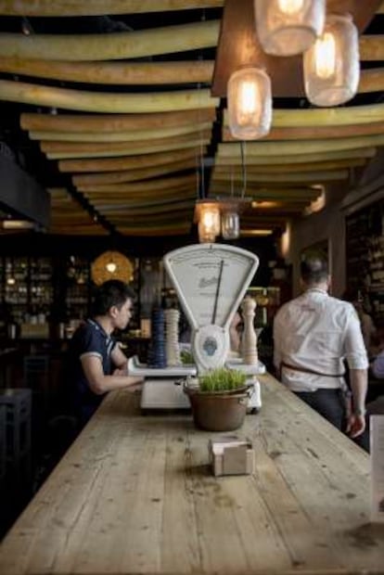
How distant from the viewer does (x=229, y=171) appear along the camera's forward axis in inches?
266

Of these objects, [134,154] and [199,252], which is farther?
[134,154]

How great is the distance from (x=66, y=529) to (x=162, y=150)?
16.3 ft

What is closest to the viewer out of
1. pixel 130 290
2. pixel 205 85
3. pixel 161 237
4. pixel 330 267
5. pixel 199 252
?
pixel 199 252

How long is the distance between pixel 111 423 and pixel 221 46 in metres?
1.43

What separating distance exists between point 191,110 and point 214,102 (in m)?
0.34

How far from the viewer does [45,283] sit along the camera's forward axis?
533 inches

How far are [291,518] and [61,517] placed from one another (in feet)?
1.68

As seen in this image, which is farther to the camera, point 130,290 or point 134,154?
point 134,154

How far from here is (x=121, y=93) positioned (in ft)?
16.5

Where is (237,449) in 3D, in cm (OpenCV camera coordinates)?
(13, 45, 173)

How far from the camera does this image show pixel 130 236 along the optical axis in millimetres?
13242

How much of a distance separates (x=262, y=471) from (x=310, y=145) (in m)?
4.53

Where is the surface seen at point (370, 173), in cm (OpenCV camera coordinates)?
(191, -122, 669)

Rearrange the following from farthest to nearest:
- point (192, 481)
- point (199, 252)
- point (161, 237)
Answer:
point (161, 237) > point (199, 252) > point (192, 481)

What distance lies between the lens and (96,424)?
2.42 m

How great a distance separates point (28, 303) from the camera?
13.4 meters

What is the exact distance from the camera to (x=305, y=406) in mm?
2750

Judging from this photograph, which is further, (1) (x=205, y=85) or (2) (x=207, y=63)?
(1) (x=205, y=85)

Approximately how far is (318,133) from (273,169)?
1.52m

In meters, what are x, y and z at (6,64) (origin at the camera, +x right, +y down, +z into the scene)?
(-1.11, -1.33, 3.74)

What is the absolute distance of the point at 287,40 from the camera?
148 centimetres

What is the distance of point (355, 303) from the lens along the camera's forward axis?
6.56 metres
